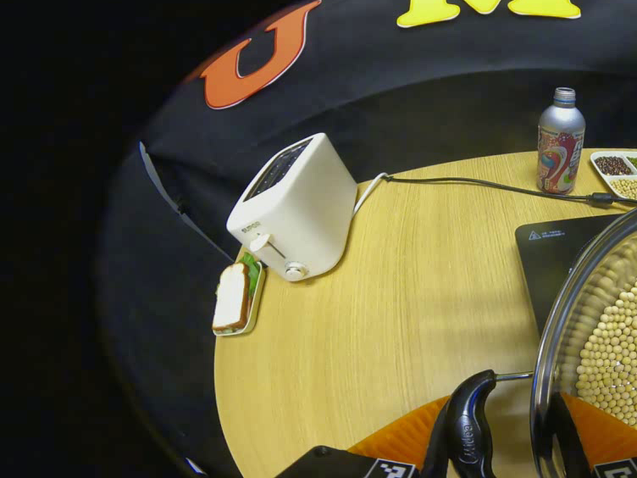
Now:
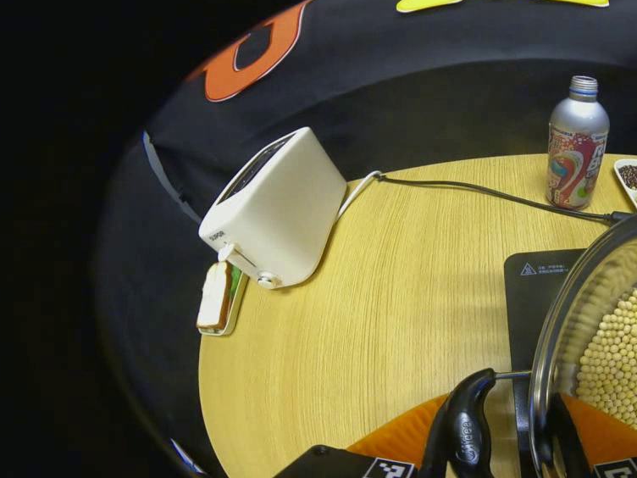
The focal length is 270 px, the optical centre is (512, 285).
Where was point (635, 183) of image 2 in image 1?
[609, 170]
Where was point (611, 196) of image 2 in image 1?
[590, 181]
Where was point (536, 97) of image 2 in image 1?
[522, 102]
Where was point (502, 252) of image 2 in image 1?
[508, 233]
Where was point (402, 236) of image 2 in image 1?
[419, 224]
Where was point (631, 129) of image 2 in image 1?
[602, 124]
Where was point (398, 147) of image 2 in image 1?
[400, 150]
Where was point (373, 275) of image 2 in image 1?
[397, 258]
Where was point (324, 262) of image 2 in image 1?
[348, 252]
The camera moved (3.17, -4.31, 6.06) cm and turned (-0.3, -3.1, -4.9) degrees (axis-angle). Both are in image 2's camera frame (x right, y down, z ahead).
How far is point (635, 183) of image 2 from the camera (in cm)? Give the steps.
Match in image 1: (609, 170)
Lens distortion: too large to triangulate
Estimated depth ≈ 31.7 cm
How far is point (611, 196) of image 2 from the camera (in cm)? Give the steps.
Match in image 1: (590, 181)
Lens distortion: too large to triangulate
Estimated depth ≈ 32.4 cm
